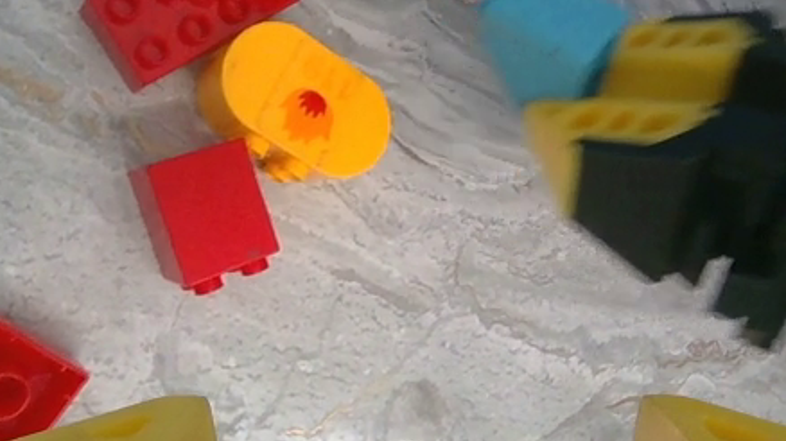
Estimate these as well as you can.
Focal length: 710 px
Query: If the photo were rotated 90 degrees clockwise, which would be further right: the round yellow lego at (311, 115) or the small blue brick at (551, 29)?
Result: The small blue brick.
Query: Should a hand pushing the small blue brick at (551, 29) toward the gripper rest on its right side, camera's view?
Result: Yes.
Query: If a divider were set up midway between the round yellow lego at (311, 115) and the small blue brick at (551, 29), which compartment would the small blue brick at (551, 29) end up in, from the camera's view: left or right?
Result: Right.
